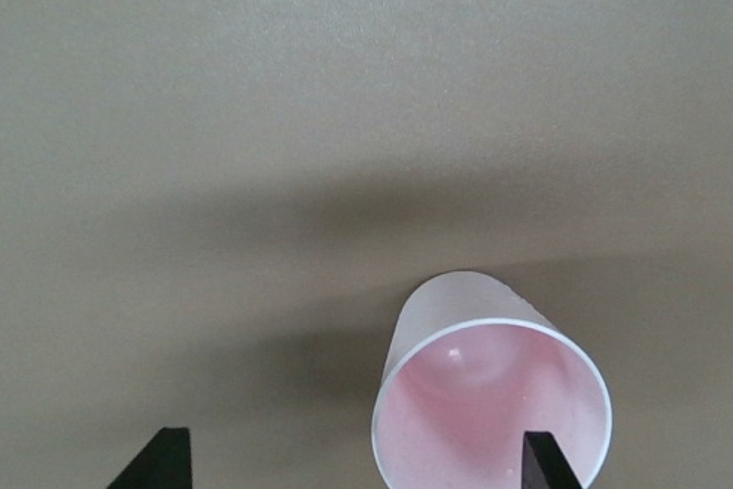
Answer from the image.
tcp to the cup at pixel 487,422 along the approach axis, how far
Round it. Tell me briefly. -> Around 0.07 m forward.
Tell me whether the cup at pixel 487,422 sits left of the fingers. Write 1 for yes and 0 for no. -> 0
